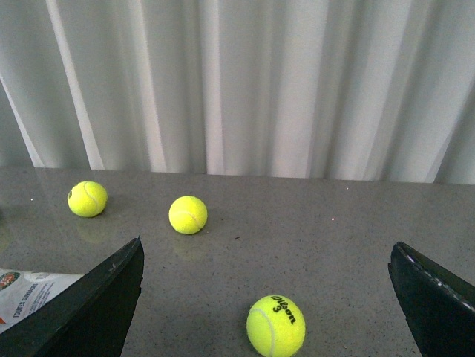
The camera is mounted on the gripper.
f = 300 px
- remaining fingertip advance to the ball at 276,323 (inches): 4.9
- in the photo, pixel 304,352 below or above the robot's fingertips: below
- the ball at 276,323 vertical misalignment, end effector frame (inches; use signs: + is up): -8.7
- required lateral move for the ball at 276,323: right
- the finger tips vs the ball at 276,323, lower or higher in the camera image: higher
